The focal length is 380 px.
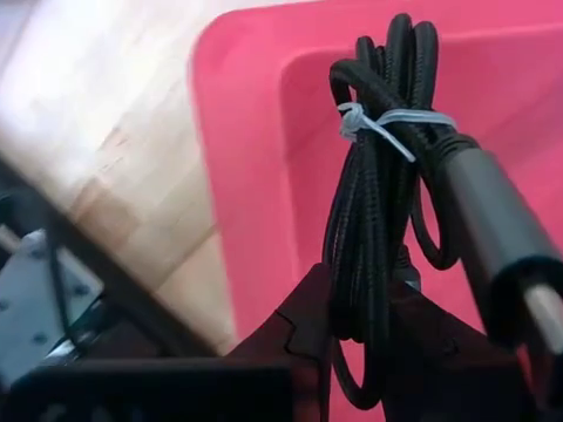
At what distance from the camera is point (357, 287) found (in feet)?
0.285

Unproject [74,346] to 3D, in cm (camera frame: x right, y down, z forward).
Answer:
(-11.0, 7.3, 21.1)

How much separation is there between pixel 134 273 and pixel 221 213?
0.073m

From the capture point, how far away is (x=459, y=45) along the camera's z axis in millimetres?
158

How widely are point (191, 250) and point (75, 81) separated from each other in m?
0.107

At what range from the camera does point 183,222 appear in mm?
220

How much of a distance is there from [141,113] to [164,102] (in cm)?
1.5

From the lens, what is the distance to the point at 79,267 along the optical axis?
0.702 feet

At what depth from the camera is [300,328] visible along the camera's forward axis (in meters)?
0.068

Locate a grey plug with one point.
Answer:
(499, 251)

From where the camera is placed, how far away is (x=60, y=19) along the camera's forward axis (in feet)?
0.646

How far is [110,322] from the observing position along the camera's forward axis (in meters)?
0.221

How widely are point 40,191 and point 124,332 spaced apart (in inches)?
3.84

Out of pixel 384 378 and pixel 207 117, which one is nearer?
pixel 384 378

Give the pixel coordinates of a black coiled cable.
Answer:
(387, 154)

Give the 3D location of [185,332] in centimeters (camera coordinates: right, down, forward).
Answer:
(-5.6, 7.2, 22.8)

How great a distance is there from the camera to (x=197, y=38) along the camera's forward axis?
0.185 metres

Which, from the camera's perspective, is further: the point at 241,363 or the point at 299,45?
the point at 299,45

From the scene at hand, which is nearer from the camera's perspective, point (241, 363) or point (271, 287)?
point (241, 363)
